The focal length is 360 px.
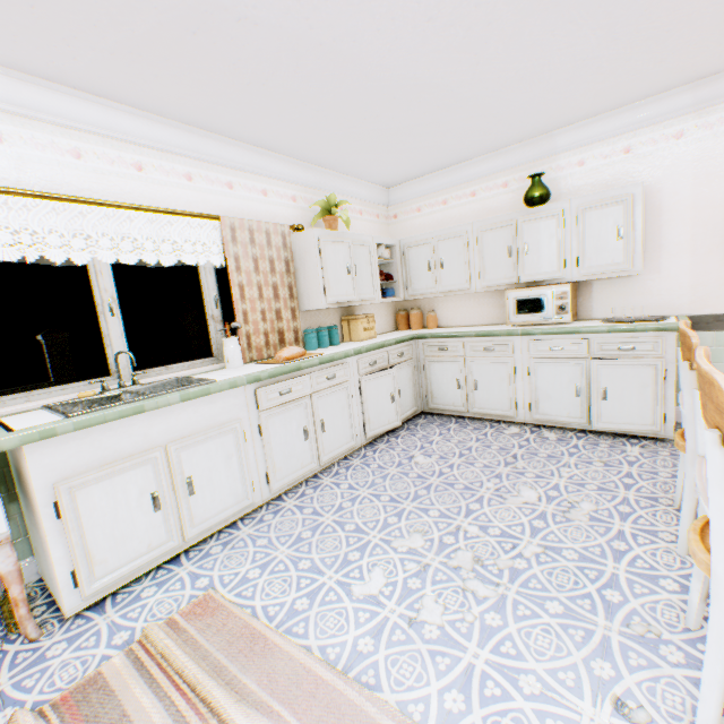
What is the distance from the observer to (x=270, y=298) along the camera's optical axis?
376cm

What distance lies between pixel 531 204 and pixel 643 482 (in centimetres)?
297

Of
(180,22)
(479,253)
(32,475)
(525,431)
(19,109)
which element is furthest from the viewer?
(479,253)

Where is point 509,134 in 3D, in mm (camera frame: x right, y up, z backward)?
(1586, 2449, -3889)

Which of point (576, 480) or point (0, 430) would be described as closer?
point (0, 430)

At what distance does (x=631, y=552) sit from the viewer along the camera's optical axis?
6.83 feet

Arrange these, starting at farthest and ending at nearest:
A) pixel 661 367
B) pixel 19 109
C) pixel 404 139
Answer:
1. pixel 404 139
2. pixel 661 367
3. pixel 19 109

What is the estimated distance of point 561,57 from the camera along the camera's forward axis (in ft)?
8.75

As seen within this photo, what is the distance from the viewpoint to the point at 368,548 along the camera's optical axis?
237 cm

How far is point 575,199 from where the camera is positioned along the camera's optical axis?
3.70m

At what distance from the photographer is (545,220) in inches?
152

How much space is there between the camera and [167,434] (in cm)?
239

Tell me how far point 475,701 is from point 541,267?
3.81 m

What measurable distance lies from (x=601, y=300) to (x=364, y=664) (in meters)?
4.16

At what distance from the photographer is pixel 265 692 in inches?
59.0

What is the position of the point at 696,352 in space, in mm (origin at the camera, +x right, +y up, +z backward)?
(1225, 35, -1326)

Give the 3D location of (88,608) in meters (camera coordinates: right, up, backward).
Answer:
(-1.59, -1.43, -2.11)

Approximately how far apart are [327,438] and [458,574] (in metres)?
1.79

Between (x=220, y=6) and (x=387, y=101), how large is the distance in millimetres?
1471

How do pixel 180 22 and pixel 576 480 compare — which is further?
pixel 576 480

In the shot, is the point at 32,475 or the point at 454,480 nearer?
the point at 32,475

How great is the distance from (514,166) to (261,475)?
440 cm

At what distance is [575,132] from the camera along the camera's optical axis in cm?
386
